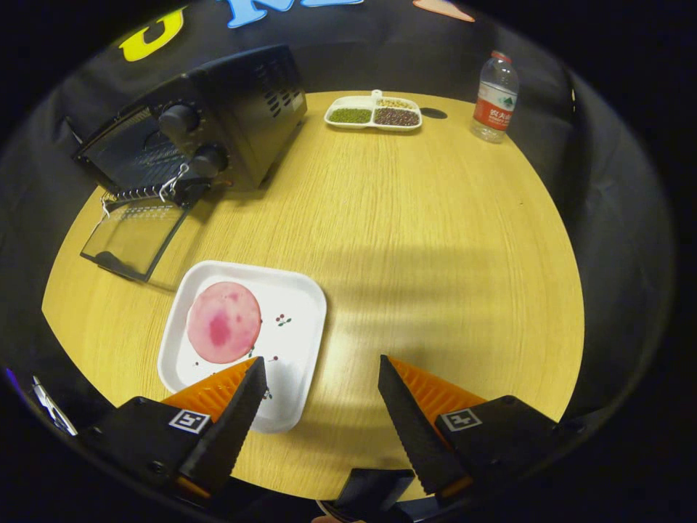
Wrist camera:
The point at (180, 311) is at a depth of 0.174 metres.
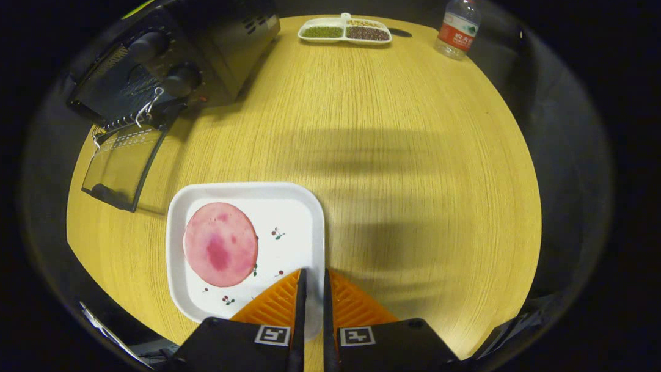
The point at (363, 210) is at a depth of 0.144 metres.
